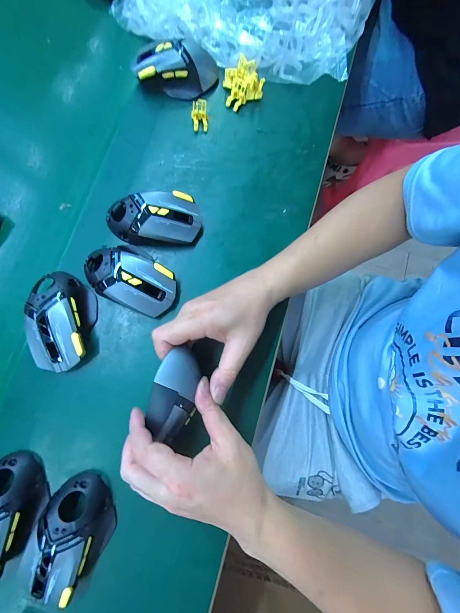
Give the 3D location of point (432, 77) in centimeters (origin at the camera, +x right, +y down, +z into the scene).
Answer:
(43.0, -48.6, 57.7)

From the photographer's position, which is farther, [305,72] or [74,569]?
[305,72]

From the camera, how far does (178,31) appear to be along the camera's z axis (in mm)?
410

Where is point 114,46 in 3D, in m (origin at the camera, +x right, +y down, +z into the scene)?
(-0.185, -0.415, 0.434)

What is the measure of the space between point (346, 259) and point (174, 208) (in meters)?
0.222

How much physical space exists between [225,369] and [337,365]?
21.7 cm

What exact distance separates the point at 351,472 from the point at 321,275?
299 millimetres

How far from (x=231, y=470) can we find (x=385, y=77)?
77.0 centimetres

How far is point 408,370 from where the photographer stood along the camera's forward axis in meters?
0.276

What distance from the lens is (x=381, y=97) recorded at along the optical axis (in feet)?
1.878

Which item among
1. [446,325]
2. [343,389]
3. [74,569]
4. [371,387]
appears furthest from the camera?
[343,389]

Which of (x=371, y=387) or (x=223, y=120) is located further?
(x=223, y=120)

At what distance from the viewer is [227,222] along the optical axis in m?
0.377

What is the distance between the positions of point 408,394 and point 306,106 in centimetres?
41.9

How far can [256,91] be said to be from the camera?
39.8 cm

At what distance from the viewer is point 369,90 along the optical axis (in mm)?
565

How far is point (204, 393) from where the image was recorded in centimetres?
27.0

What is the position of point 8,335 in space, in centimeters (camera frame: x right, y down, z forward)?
(-28.1, 3.7, 34.6)

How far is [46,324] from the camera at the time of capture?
0.303 metres

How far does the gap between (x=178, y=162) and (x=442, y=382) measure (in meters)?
0.407

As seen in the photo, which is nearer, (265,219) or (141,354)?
(141,354)

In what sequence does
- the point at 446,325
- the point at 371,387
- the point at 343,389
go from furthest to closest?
the point at 343,389, the point at 371,387, the point at 446,325

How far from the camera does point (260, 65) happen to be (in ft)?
1.359
